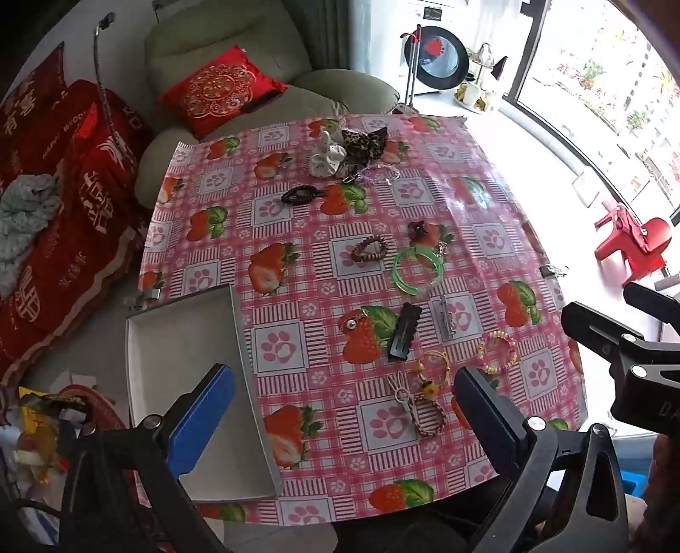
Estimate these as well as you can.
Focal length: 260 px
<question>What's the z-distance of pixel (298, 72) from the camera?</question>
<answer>around 945 mm</answer>
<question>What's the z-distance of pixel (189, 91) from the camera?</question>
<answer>around 686 mm</answer>
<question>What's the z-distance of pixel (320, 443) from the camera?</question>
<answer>around 294 mm</answer>
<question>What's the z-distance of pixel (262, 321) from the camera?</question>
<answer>around 359 mm</answer>
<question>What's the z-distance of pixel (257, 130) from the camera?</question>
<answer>around 548 mm</answer>
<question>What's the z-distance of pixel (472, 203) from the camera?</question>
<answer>around 445 mm</answer>
